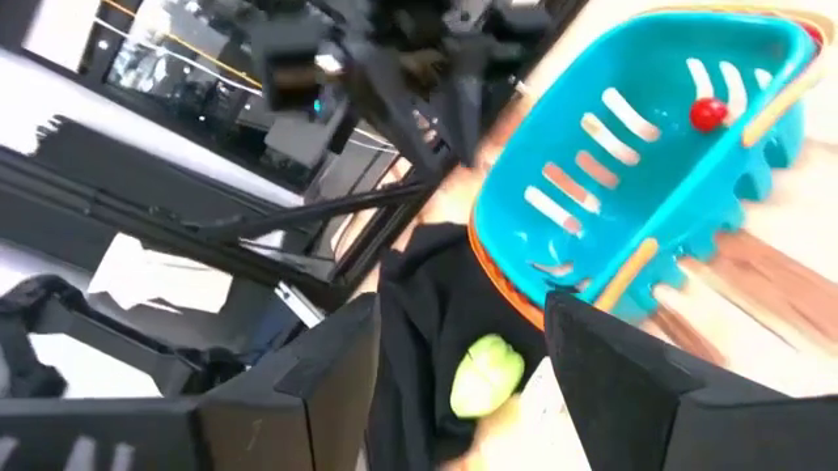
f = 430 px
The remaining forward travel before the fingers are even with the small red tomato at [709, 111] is 9.5 inches.
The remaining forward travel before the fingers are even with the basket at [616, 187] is 10.9 inches.
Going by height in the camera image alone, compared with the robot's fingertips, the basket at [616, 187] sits higher.
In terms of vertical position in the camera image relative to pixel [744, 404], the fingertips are further up.
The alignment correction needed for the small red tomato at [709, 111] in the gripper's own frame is 8.1 inches to the right and 1.2 inches up.
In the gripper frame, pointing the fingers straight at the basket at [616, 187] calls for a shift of 6.2 inches to the right and 1.5 inches down.
